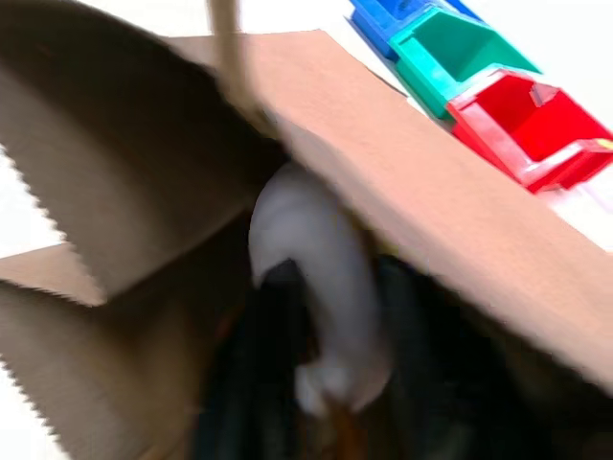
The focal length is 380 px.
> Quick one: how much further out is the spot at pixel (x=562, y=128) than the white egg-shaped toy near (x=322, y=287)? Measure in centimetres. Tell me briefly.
by 32.7cm
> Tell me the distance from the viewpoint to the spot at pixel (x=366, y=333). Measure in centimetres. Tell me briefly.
8.9cm or so.
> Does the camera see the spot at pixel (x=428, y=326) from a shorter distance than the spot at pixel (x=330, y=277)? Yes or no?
Yes
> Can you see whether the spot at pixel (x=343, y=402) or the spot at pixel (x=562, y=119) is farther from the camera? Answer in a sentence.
I think the spot at pixel (x=562, y=119).
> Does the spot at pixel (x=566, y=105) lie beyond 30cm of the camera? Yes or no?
Yes
